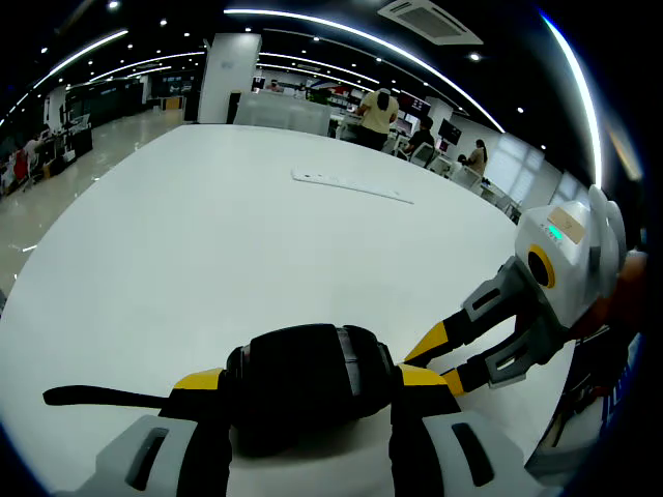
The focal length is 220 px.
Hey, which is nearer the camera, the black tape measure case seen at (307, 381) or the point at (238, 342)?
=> the black tape measure case seen at (307, 381)
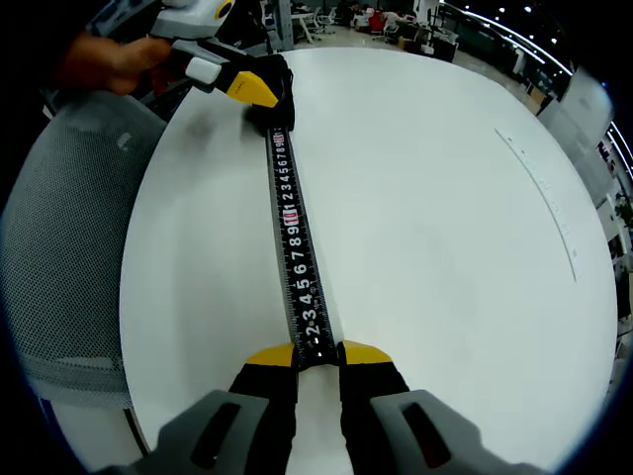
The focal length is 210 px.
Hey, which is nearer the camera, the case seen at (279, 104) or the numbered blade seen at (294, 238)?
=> the numbered blade
